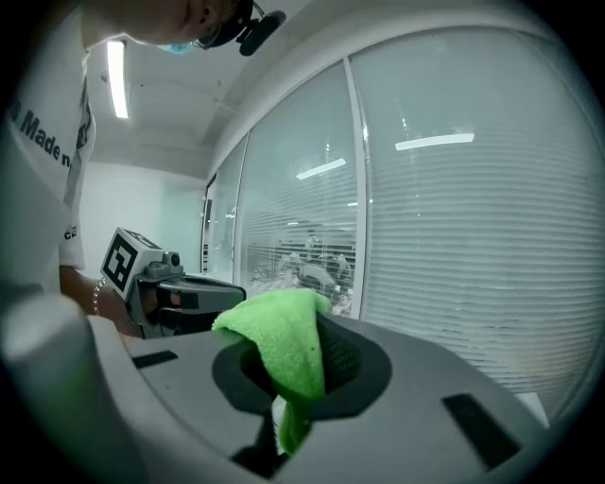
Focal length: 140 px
Measured from the camera, point (243, 281) sits behind point (390, 128) by 704 mm.
Measured from the camera, point (177, 216) sits behind point (340, 162) by 1696 mm.
Measured from the camera, point (209, 209) sits behind point (354, 157) by 2091 mm.
Point (351, 312) has a depth from the camera of 477 mm.
